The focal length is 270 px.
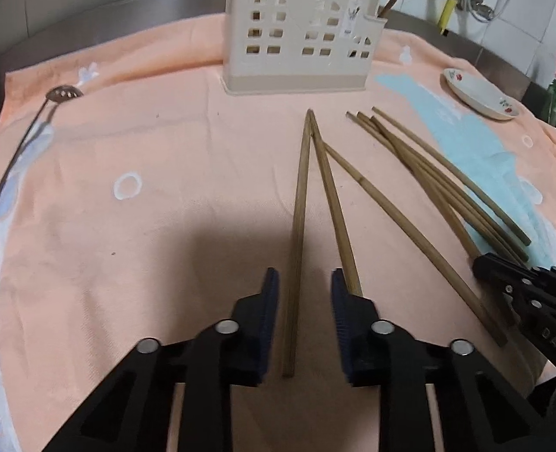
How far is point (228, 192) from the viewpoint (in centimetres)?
18.2

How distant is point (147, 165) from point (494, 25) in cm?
82.3

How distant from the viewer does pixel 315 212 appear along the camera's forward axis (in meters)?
0.180

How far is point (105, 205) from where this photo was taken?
0.536 feet

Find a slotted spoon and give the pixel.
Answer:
[22,145]

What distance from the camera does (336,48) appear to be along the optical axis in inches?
9.88

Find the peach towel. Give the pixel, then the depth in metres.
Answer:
[151, 154], 0.197 metres

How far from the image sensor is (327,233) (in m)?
0.170

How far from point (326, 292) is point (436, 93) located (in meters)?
0.435

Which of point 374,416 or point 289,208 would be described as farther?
point 289,208

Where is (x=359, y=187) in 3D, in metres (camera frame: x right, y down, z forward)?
(0.063, -0.030, 0.199)

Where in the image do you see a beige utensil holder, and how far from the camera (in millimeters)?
(298, 44), 235 millimeters

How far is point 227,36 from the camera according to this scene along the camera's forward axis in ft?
0.752

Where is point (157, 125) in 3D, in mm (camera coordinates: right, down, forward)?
(-116, -91, 219)

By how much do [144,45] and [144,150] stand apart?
204mm

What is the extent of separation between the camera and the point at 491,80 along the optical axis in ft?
1.443

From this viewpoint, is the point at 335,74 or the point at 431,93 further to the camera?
the point at 431,93

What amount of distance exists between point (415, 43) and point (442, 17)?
0.401ft

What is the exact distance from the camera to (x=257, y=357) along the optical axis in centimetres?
7.0
